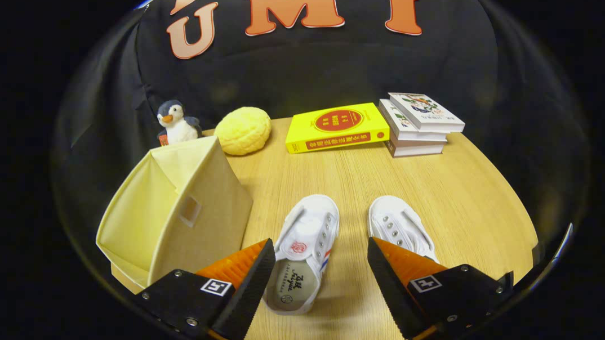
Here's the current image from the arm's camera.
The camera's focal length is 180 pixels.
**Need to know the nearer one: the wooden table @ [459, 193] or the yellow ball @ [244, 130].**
wooden table

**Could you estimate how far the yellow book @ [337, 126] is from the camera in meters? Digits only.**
0.456

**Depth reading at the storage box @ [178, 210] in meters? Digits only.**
0.164

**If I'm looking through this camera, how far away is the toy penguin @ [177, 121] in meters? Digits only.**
0.501

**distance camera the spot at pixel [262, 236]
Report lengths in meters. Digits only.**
0.298

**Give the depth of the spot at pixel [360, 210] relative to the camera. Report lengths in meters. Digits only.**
0.315

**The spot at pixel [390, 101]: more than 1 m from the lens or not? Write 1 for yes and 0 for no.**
0

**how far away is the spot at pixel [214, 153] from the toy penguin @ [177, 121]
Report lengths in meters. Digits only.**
0.428

